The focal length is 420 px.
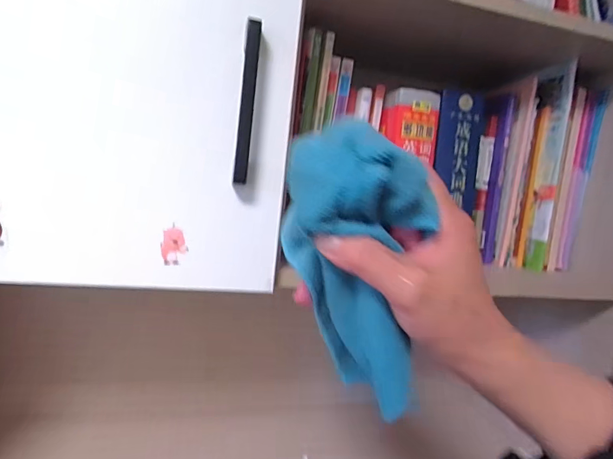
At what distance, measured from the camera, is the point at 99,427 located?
0.631 m

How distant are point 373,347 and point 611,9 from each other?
78.6 cm

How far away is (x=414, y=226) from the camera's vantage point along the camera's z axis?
0.221 meters

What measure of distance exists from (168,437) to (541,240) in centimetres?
61.2

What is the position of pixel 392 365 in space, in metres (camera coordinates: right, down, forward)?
(0.051, 0.080, 0.244)

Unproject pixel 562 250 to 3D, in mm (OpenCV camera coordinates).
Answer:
(370, 30, 588)

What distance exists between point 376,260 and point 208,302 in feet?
1.771

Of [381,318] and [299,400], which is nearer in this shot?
[381,318]

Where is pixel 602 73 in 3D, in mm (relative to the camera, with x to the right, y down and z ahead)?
(399, -211, 548)

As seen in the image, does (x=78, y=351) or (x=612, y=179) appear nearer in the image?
(x=612, y=179)

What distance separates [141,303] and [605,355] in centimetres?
67.6

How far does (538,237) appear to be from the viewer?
1.883ft

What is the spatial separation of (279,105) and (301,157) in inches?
6.16

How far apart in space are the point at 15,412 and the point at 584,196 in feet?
2.856

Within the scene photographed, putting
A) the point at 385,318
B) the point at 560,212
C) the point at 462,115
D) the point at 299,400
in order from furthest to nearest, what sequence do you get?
the point at 299,400 > the point at 560,212 > the point at 462,115 > the point at 385,318

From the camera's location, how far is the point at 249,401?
0.701m

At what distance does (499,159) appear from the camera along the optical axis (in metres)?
0.578

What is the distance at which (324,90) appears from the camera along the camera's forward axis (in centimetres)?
49.0

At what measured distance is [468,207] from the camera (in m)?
0.542

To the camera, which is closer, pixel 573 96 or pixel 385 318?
pixel 385 318

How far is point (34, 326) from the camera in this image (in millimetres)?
618

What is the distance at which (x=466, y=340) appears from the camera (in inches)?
8.61

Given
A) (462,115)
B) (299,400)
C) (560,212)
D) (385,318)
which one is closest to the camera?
(385,318)
